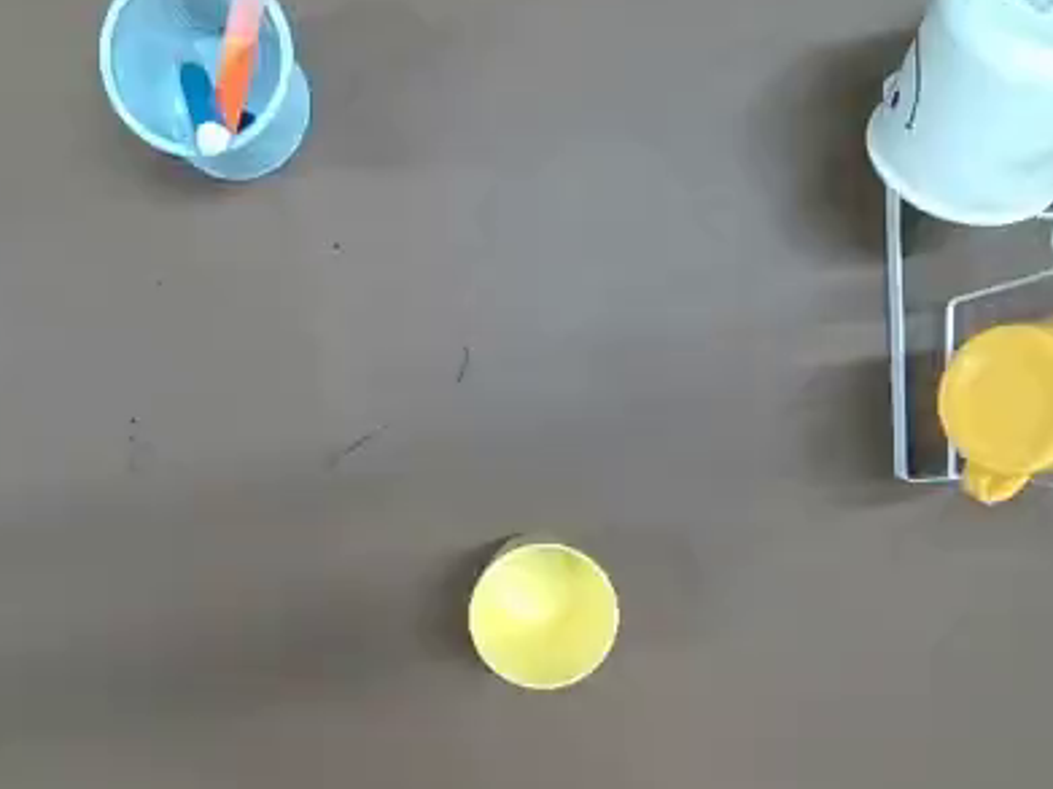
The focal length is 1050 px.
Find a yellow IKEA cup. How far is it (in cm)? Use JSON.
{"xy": [545, 607], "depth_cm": 54.2}
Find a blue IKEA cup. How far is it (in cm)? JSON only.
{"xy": [168, 9], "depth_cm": 50.6}
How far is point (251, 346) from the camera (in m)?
0.60
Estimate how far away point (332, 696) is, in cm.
62.8
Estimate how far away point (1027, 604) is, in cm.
61.1
